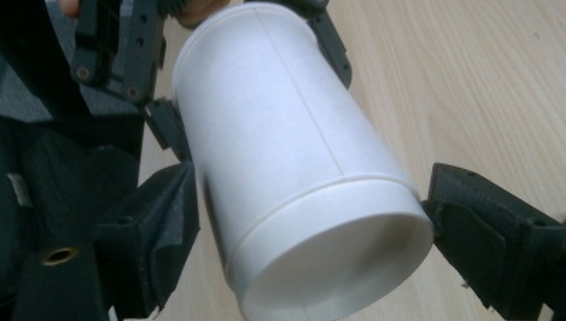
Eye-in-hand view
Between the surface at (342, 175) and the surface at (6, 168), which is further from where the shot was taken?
surface at (6, 168)
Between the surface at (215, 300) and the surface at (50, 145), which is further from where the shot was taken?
surface at (50, 145)
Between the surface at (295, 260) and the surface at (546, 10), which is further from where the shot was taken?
surface at (546, 10)
